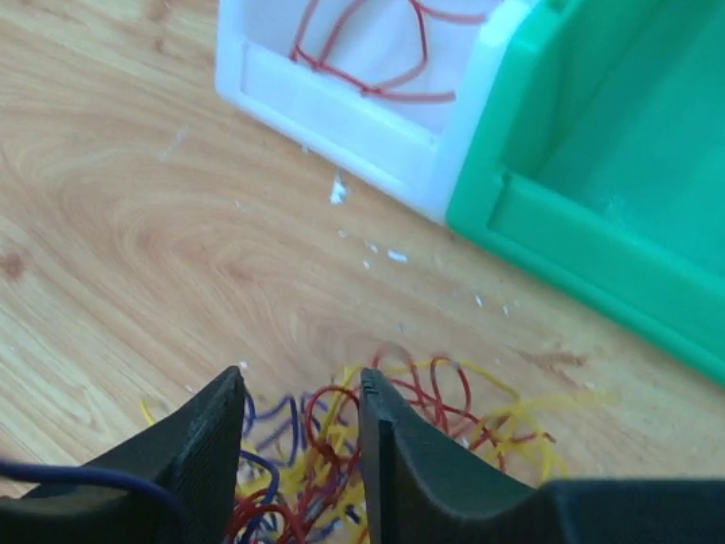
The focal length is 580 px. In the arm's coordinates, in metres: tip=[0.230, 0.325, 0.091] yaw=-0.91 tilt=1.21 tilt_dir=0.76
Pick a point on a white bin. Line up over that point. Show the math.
White bin: at (328, 97)
Where the gripper would land: (368, 427)
Error right in the picture: about -0.003 m
Error up in the picture: about 0.118 m
Picture right, in the arm's axes = (cos(yaw), sin(yaw)) = (cos(-0.91), sin(-0.91)) = (0.614, -0.790)
Picture up, in the arm's axes = (-sin(yaw), cos(yaw)) = (0.790, 0.614)
Move = error right * picture right + error up * picture up = -0.003 * (0.614, -0.790) + 0.118 * (0.790, 0.614) = (0.091, 0.075) m
Target = tip + move = (0.230, 0.325) + (0.091, 0.075) = (0.321, 0.400) m
Distance to move = sqrt(0.091^2 + 0.075^2) = 0.118 m
Already lined up (within 0.02 m)? 0.118 >= 0.02, so no
